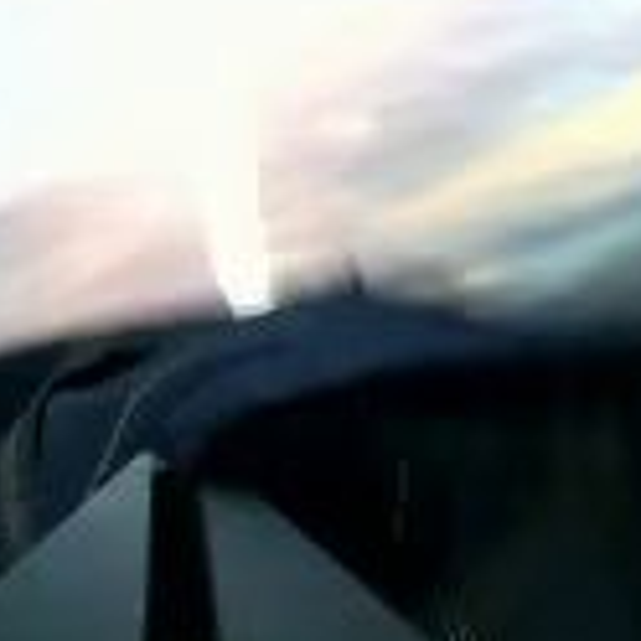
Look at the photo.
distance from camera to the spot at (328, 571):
5in
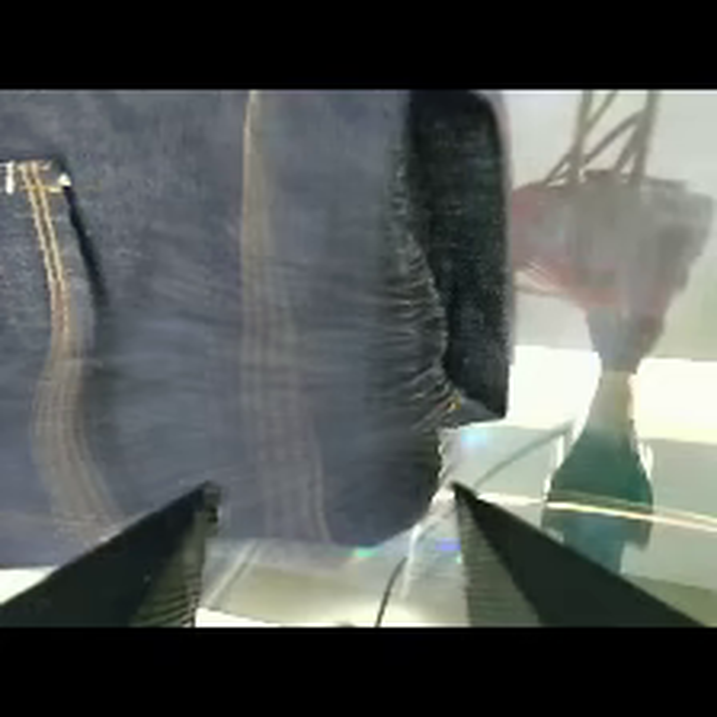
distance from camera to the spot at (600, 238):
10in
